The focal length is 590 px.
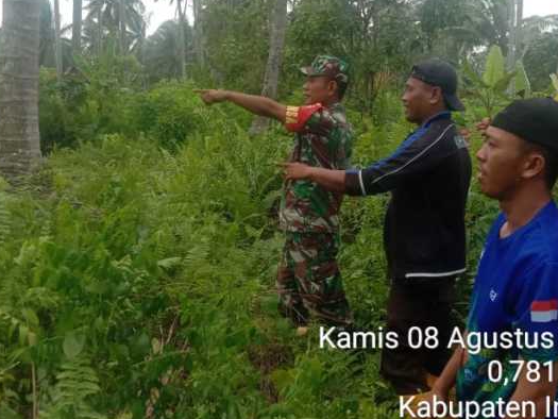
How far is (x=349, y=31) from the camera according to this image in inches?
369

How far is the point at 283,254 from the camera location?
3727 mm

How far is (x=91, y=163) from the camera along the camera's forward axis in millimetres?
6620

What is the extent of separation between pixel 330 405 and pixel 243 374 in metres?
0.43

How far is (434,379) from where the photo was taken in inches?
117

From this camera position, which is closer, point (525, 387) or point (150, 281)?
point (525, 387)

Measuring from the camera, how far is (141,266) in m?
2.05

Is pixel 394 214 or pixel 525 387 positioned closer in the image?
pixel 525 387

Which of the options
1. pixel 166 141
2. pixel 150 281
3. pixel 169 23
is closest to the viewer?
pixel 150 281

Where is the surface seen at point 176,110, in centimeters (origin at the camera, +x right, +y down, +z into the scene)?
(-162, -158, 921)

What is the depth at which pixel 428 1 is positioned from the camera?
32.6ft

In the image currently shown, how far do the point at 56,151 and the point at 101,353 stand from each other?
6790 mm

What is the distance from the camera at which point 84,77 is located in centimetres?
1055

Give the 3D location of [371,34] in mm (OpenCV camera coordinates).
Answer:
(1474, -2807, 9464)

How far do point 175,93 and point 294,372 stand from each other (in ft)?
26.0

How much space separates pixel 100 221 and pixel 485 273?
2655 millimetres

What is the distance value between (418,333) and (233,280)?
3.29 ft

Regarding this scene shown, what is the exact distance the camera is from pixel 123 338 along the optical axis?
2.04 meters

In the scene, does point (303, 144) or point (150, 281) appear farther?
point (303, 144)

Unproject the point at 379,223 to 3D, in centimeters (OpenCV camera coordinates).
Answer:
(83, 12, 497)

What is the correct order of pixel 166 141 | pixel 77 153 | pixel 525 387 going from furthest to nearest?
pixel 166 141, pixel 77 153, pixel 525 387

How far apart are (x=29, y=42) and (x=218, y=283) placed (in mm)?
3804

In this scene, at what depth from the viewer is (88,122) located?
31.3ft
